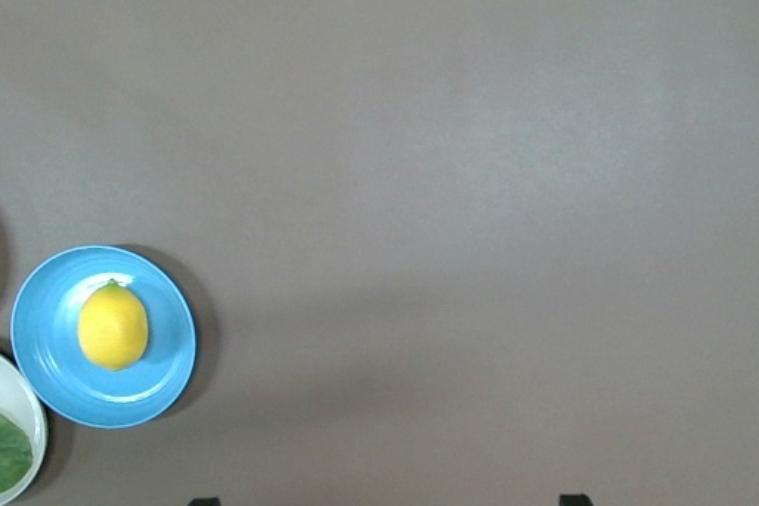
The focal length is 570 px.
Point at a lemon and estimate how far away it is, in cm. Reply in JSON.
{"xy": [112, 319], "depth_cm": 56.0}
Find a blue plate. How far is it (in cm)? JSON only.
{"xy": [90, 396], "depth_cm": 62.3}
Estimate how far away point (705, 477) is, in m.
0.629
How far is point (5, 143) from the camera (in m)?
0.601
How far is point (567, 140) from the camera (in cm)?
58.5
